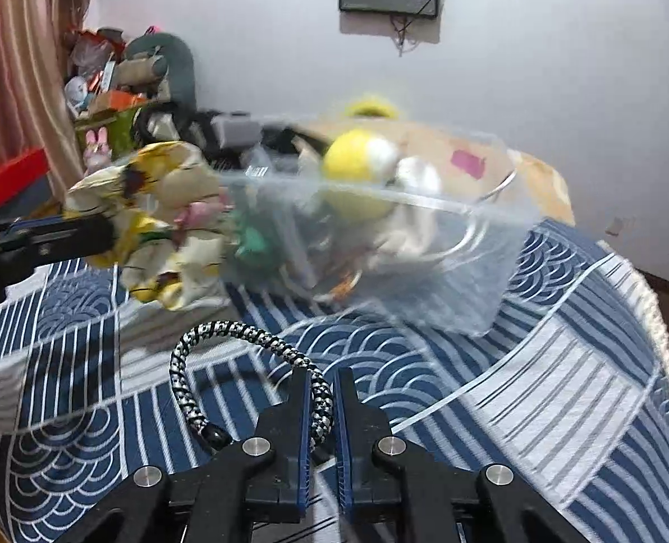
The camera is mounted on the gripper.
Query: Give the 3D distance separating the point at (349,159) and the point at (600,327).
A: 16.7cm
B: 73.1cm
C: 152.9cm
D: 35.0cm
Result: A: 16.7cm
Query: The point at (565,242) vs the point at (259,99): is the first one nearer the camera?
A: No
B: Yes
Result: B: Yes
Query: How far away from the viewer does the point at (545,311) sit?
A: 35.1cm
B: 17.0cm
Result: B: 17.0cm
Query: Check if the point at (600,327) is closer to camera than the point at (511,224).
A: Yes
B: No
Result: B: No
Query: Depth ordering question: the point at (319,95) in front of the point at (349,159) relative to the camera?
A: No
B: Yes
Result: A: No
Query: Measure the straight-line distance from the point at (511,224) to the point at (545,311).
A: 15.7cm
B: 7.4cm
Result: B: 7.4cm
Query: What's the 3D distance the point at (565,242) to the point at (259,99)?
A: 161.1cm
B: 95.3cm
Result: A: 161.1cm
